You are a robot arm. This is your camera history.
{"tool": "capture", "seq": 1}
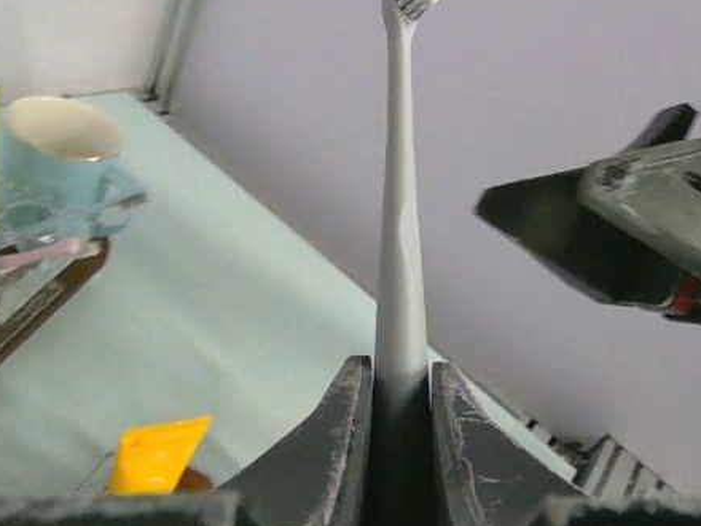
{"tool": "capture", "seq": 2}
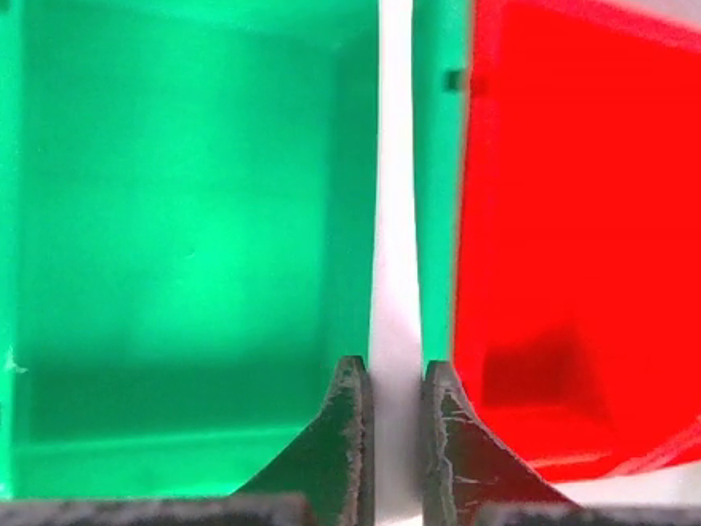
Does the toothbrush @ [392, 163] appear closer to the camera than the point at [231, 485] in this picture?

Yes

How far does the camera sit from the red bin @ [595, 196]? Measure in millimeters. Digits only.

294

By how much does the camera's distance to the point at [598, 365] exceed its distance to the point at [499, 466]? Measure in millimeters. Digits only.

198

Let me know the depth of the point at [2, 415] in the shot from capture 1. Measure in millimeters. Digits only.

503

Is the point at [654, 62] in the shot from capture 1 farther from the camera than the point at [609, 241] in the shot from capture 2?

Yes

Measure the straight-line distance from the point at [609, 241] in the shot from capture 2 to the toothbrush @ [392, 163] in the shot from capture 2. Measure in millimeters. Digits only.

177

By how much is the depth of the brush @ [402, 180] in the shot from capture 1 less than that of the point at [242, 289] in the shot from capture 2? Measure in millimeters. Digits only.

91

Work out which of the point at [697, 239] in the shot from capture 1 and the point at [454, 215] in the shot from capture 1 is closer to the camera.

point at [697, 239] in the shot from capture 1

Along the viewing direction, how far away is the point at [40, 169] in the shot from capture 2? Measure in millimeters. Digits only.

224

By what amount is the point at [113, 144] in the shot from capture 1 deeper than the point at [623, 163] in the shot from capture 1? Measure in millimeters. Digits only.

364

